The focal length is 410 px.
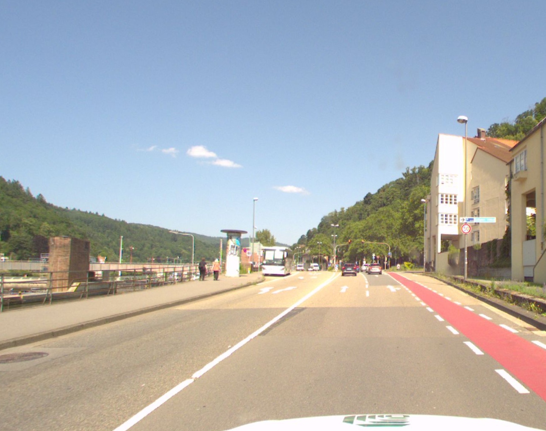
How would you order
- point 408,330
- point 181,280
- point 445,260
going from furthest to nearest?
point 445,260, point 181,280, point 408,330

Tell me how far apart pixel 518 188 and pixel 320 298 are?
17065mm

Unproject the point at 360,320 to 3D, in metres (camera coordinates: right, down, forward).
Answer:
(2.32, 2.72, 10.43)

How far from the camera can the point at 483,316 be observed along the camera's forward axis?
9773mm

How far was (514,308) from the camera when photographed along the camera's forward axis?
33.6 feet

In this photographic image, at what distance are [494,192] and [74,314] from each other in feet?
144

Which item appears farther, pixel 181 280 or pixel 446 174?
pixel 446 174

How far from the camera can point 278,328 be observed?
9.67 meters

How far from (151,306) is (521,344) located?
12113mm

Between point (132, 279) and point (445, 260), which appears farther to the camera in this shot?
point (445, 260)

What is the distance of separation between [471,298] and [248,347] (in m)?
11.2

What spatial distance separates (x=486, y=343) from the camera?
6.67 meters

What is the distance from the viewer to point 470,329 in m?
8.13

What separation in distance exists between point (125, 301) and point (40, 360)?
28.7 feet

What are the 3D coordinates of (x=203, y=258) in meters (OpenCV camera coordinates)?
(-4.63, 3.14, 31.24)

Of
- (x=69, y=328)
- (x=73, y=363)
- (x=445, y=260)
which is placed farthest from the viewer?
(x=445, y=260)

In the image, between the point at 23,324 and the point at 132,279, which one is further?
the point at 132,279

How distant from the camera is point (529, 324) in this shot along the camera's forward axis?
8.29 m

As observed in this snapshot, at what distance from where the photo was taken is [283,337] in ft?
27.4

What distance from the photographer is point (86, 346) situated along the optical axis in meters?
8.81

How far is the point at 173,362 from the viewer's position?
6.82 metres

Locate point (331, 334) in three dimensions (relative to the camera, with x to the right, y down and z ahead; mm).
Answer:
(1247, 2465, 8409)

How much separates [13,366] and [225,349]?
3182 millimetres
